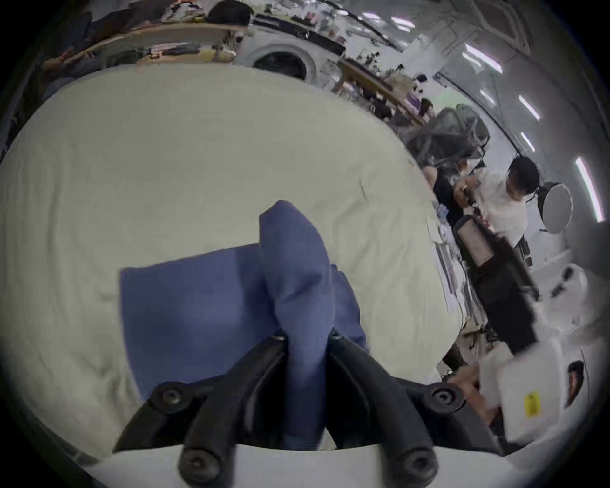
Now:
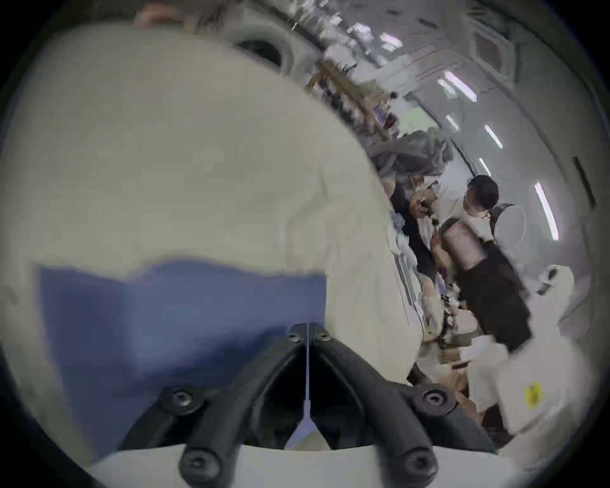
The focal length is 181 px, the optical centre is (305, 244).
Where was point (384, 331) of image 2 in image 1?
[421, 318]
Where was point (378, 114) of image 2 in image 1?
[411, 102]
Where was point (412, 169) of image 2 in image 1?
[450, 153]
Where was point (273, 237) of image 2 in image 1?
[321, 239]
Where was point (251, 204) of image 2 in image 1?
[302, 214]
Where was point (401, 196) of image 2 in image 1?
[445, 183]
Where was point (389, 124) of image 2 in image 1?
[424, 110]
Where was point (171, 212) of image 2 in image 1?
[243, 227]
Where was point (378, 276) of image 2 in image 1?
[417, 267]
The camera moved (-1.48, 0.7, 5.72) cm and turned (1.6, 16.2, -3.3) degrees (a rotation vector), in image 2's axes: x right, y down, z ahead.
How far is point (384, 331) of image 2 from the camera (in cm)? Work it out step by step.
Match in image 1: (421, 318)
Lens distortion: too large to triangulate
Estimated depth ≈ 30.9 cm
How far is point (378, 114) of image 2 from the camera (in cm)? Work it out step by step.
Match in image 1: (411, 102)
Lens distortion: too large to triangulate
Estimated depth ≈ 141.0 cm
